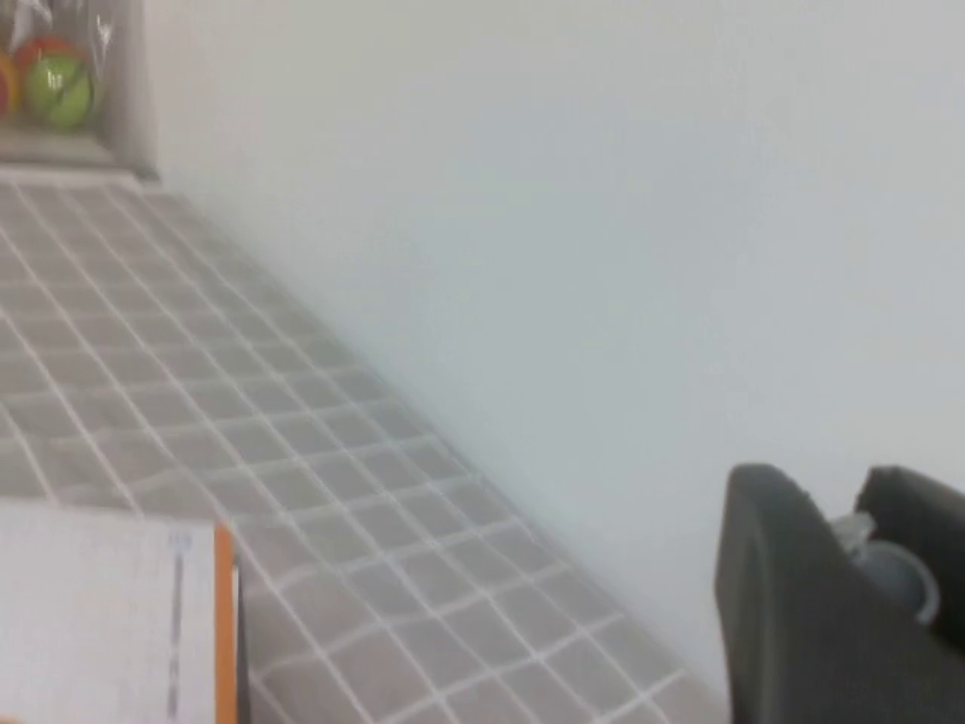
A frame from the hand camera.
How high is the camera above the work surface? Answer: 0.323 m
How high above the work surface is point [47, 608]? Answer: 0.041 m
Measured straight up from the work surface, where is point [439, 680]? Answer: 0.000 m
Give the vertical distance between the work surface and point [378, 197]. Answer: 0.129 m
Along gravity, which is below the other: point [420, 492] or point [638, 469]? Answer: Point [420, 492]
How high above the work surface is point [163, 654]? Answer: 0.040 m
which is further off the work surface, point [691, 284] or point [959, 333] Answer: Point [959, 333]
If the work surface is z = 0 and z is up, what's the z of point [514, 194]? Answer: 0.190 m
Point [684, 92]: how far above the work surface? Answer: 0.287 m
